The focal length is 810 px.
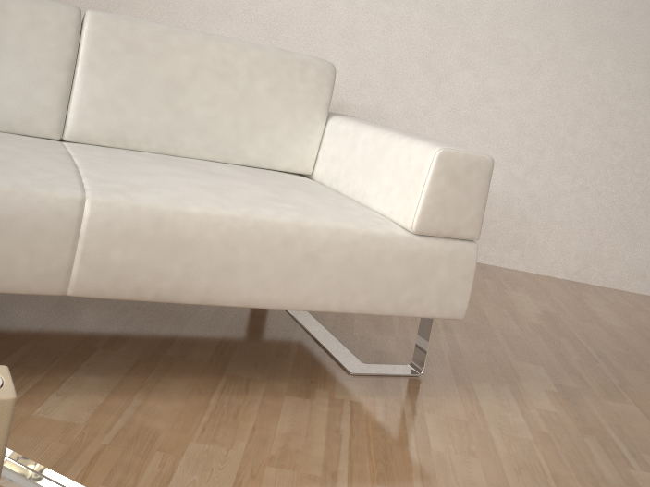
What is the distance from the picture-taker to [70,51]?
2059 mm

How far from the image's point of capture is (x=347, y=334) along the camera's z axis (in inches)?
91.6

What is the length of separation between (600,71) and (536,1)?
1.41 ft

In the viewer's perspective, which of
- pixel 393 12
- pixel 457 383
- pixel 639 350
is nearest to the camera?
pixel 457 383

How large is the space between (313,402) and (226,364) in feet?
0.79

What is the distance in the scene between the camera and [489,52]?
11.5 feet

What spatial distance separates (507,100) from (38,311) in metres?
2.26

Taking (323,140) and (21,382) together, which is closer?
(21,382)

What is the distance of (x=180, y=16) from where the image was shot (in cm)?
355

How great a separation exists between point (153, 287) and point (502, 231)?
233cm

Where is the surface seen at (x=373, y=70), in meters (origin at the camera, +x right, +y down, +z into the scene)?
(0.21, -0.76, 3.56)

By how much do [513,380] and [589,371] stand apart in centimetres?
33

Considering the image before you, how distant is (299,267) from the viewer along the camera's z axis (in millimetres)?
1734

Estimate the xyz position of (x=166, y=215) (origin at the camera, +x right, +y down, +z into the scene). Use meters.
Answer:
(-0.30, -0.06, 1.61)

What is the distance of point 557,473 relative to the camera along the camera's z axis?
1.70 metres

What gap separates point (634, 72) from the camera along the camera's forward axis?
11.5 feet

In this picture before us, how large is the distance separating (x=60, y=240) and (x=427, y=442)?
2.69 ft

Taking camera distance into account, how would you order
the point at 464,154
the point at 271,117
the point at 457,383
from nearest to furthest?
1. the point at 464,154
2. the point at 457,383
3. the point at 271,117

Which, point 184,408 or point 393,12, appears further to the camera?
point 393,12

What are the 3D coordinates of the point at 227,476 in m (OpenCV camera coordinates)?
(-0.16, 0.38, 1.46)

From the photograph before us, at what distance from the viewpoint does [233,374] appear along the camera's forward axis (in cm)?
189

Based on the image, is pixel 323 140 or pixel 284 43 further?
pixel 284 43

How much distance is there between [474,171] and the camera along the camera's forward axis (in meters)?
1.84
